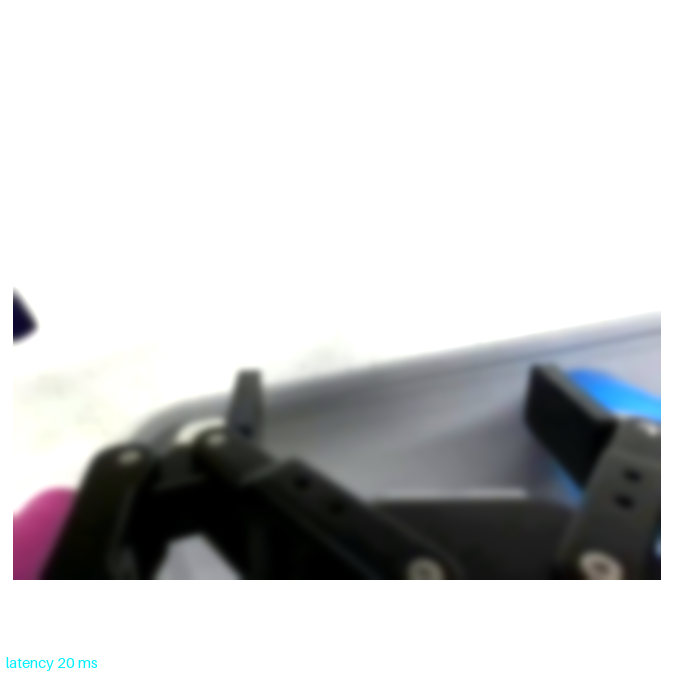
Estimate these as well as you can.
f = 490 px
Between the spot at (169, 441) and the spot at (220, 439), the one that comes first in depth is the spot at (220, 439).
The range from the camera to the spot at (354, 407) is 30.9 cm.
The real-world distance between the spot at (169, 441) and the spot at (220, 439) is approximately 21.4 cm.
